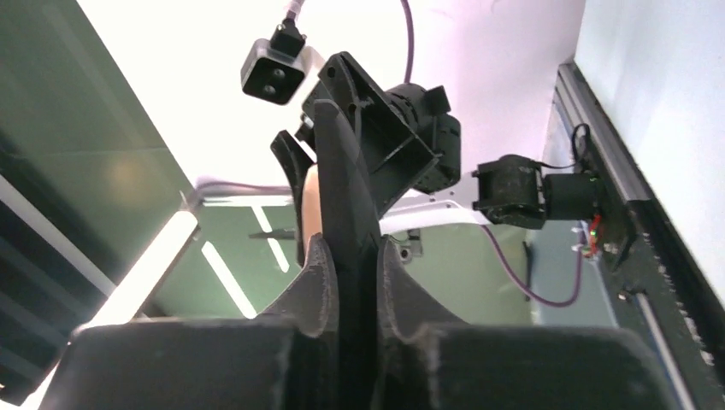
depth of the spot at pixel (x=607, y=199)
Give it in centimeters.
43.7 centimeters
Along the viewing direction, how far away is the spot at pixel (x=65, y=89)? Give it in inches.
47.3 inches
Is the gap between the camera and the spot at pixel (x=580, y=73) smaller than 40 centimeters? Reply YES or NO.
NO
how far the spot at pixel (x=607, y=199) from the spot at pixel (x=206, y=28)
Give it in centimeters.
75.1 centimeters
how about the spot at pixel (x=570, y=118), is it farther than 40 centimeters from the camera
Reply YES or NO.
YES
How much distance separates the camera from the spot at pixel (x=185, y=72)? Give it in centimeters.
80.5 centimeters
